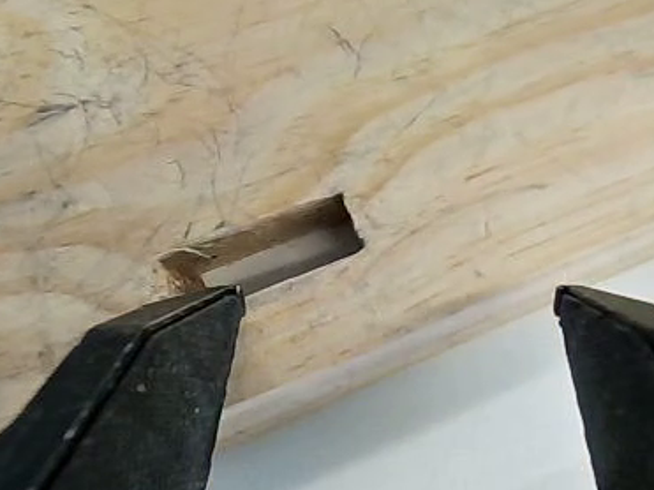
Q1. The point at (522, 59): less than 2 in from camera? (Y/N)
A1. N

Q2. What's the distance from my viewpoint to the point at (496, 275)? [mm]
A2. 102

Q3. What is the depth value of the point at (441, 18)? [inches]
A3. 4.9

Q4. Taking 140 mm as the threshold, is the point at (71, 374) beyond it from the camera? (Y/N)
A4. N

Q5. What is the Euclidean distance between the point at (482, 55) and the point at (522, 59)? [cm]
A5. 0.9

